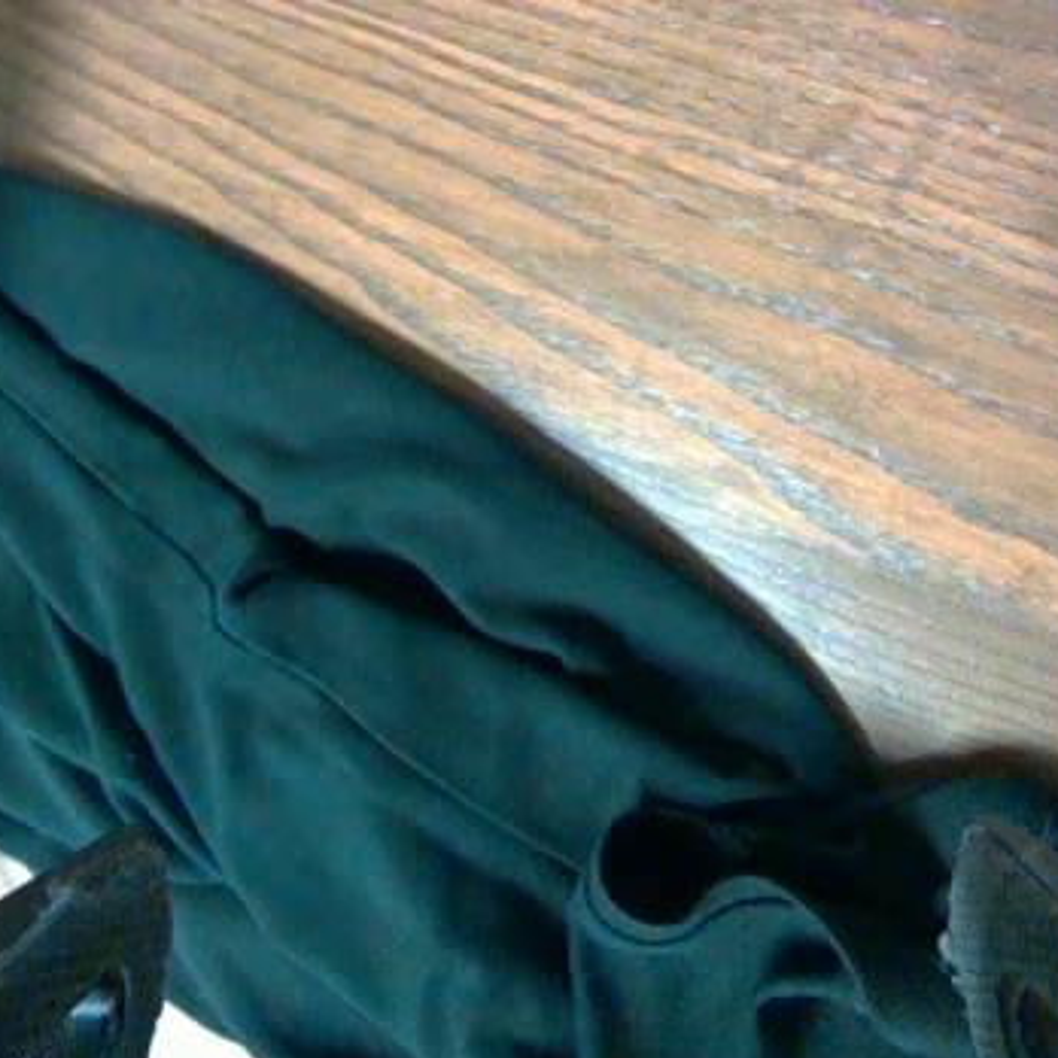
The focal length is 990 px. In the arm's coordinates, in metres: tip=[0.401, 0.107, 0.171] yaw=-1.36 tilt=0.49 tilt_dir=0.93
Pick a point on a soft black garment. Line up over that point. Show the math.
Soft black garment: pixel (214, 603)
Where the gripper would land: (777, 628)
Offset right in the image ≈ -0.164 m
Offset up in the image ≈ 0.001 m
Image right, in the arm's axes = (cos(yaw), sin(yaw)) = (cos(-1.36), sin(-1.36)) = (0.209, -0.978)
Image up, in the arm's axes = (-sin(yaw), cos(yaw)) = (0.978, 0.209)
Move = offset right · image right + offset up · image up = -0.164 · (0.209, -0.978) + 0.001 · (0.978, 0.209) = (-0.033, 0.161) m
Target = tip + move = (0.401, 0.107) + (-0.033, 0.161) = (0.368, 0.268) m
Length of the move = √((-0.033)² + 0.161²) = 0.164 m
Lined up to begin with (within 0.02 m)? 0.164 ≥ 0.02, so no
